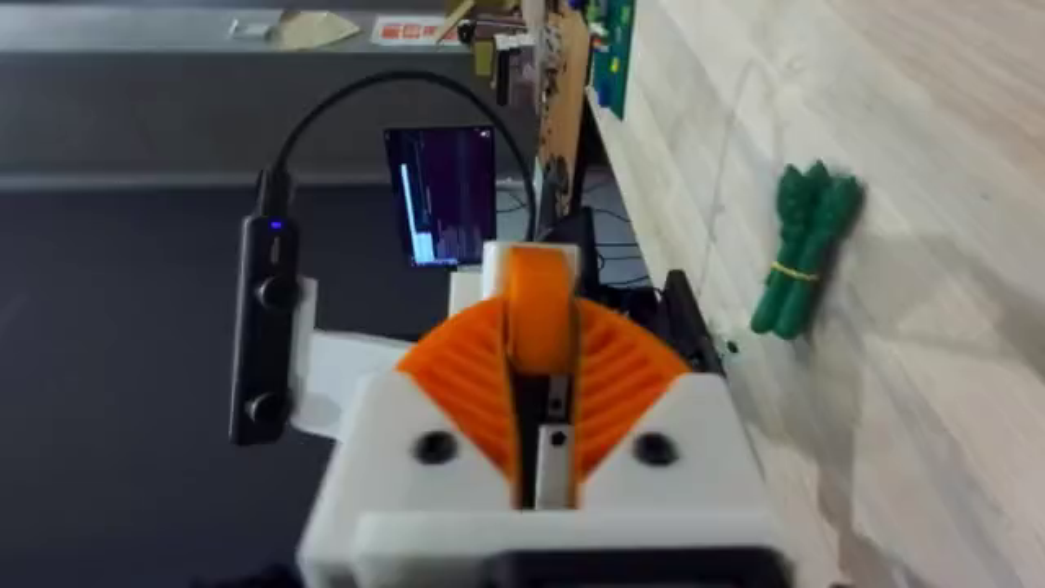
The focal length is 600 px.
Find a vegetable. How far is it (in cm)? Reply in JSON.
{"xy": [804, 245], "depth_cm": 30.4}
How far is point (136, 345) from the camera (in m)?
2.764
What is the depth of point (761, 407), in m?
0.385
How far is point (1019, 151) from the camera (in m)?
0.202
